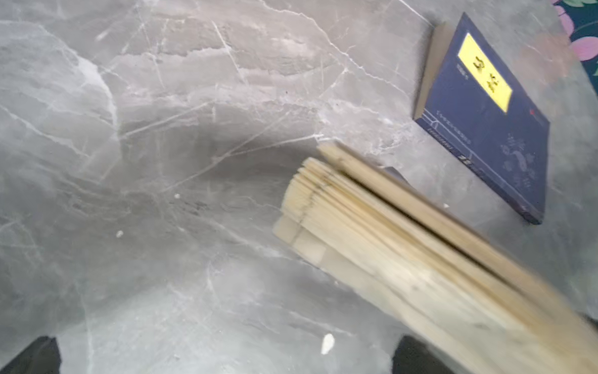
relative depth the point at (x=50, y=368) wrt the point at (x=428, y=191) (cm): -26
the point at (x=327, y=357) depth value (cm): 24
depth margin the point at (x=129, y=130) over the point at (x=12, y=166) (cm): 4
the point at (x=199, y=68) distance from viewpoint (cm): 23
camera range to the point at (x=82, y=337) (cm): 16
